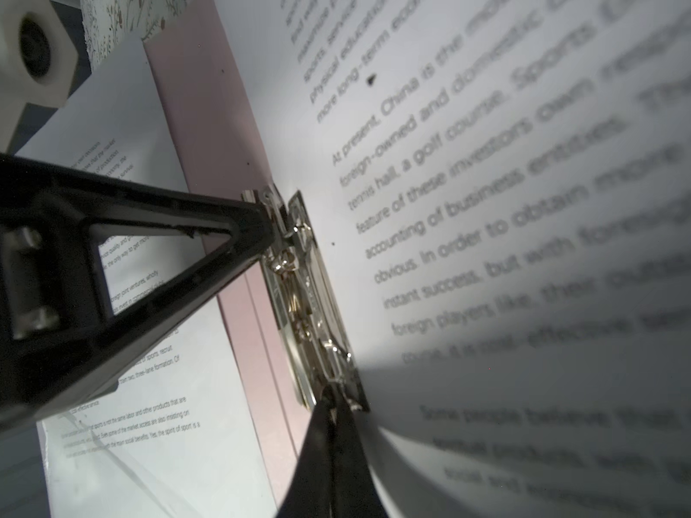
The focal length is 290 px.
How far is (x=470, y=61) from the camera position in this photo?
54 mm

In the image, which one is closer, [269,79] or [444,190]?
[444,190]

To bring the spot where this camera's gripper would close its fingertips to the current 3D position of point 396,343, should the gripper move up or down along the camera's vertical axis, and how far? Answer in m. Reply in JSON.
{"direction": "up", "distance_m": 0.027}

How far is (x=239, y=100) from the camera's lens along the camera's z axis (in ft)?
0.379

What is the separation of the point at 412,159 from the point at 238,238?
0.216 ft

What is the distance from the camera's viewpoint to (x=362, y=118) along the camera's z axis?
72 mm

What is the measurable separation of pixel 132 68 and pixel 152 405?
0.544ft

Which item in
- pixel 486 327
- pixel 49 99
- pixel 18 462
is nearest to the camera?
pixel 486 327

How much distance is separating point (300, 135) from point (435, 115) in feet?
0.153

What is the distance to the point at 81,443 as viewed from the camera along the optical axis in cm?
19.2

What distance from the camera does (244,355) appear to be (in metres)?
0.124

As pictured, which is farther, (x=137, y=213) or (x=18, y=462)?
(x=18, y=462)

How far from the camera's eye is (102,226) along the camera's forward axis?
0.097 m

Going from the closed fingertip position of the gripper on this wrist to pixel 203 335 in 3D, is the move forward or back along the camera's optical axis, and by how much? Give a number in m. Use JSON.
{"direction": "forward", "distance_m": 0.040}

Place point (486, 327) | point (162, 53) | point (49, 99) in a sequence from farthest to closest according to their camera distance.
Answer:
1. point (162, 53)
2. point (49, 99)
3. point (486, 327)

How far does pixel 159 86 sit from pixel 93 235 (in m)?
0.083

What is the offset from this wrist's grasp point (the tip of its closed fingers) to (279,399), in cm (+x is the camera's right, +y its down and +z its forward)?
(-2.3, 0.5, 2.2)

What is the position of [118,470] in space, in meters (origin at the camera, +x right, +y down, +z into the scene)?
(-0.138, 0.120, 0.175)

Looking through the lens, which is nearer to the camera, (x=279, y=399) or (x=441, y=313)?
(x=441, y=313)

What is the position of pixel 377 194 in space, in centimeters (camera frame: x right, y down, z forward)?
(0.8, -1.5, 7.4)

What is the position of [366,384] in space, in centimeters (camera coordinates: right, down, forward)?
(0.6, 3.6, 9.0)

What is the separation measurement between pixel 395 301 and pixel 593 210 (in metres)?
0.043

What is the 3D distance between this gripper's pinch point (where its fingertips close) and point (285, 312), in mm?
37

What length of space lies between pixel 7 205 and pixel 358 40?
0.097 m

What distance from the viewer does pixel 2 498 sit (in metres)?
0.458

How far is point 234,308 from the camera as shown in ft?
0.406

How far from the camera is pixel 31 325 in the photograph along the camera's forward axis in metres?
0.067
